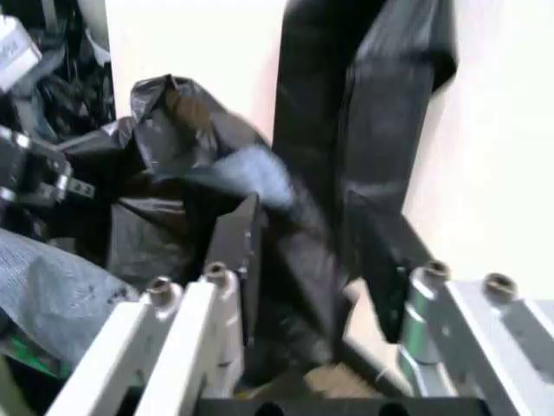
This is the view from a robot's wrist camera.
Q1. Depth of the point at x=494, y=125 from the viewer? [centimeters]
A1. That's 31.9 cm.

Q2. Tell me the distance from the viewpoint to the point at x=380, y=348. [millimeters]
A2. The depth is 517 mm.

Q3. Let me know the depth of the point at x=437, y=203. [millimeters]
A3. It's about 381 mm away.

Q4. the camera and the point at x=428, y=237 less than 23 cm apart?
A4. no

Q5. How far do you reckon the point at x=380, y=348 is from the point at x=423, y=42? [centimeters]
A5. 40.6 cm

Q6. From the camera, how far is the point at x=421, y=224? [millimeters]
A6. About 404 mm from the camera.

